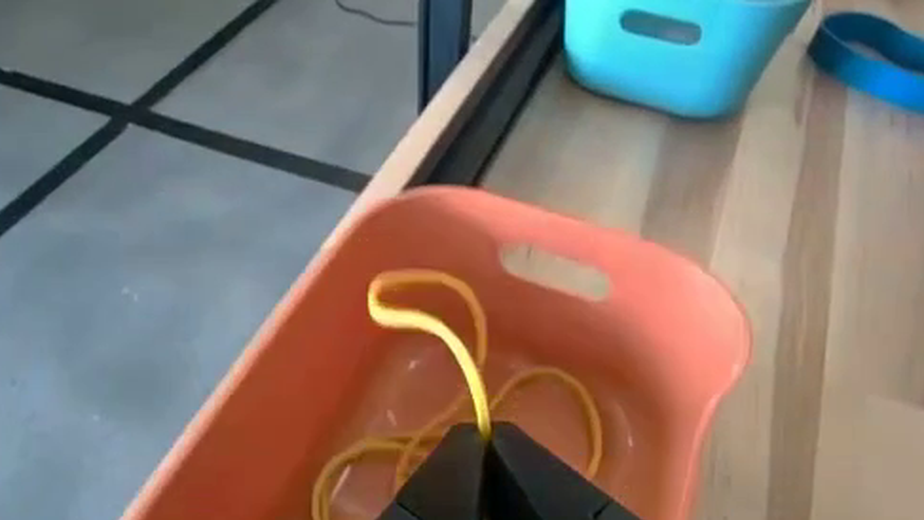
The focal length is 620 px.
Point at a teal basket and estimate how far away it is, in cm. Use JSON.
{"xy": [674, 55], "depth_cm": 25.9}
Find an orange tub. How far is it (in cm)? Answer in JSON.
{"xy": [336, 380], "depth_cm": 17.9}
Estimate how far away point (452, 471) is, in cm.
8.4
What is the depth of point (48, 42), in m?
1.960
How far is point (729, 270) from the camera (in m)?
0.233
